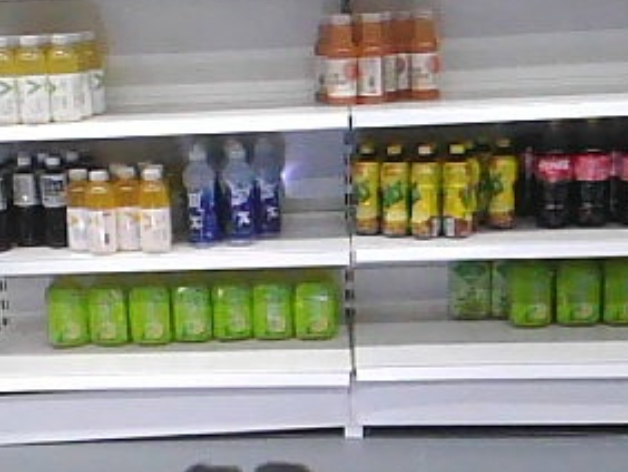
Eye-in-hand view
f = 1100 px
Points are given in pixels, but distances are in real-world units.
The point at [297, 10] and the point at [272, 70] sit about 0.15 m from each other.
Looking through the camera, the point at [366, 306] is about 2.78 m away.
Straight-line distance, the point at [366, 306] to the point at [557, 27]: 0.80 m.
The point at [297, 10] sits 2.59 m from the camera.
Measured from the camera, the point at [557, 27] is 2.62 m away.
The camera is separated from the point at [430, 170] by 2.44 m.
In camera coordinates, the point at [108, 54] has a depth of 2.61 m.
